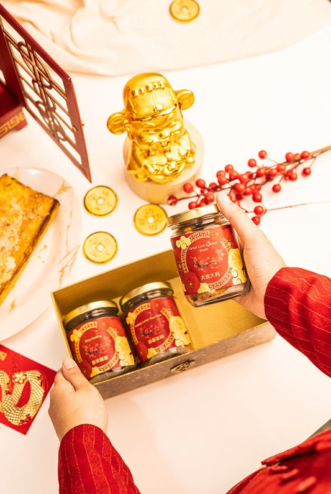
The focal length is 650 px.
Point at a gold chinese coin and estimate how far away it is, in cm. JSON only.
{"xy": [100, 247], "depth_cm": 90.7}
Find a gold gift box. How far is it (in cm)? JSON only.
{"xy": [199, 321], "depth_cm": 87.0}
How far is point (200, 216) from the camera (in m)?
0.74
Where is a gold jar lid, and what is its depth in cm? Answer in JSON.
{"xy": [194, 214], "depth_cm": 73.3}
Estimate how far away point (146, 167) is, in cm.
84.8
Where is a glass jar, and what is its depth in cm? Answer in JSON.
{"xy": [207, 256], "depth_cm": 72.3}
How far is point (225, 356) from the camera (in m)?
0.87
